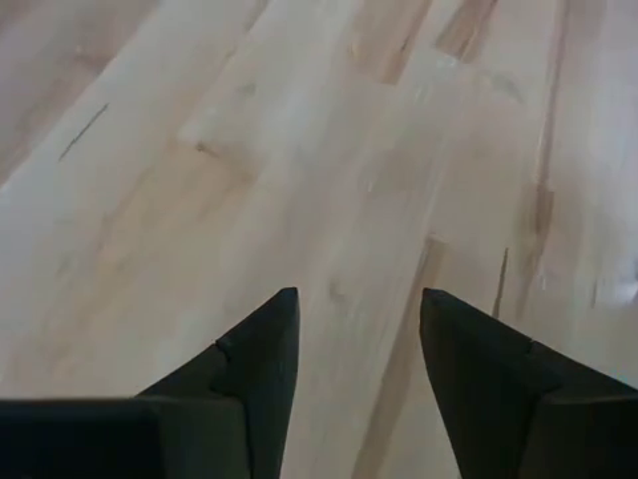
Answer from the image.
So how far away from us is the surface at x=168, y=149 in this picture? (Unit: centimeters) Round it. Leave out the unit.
20

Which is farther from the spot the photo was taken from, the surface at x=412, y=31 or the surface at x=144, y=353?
surface at x=412, y=31

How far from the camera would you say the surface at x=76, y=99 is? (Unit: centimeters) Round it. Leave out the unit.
20

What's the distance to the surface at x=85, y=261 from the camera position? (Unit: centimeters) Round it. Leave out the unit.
17

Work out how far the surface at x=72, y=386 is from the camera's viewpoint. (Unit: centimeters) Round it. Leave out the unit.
16

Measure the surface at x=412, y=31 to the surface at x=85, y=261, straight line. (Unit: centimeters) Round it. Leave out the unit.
23

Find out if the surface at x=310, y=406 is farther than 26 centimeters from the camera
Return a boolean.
false

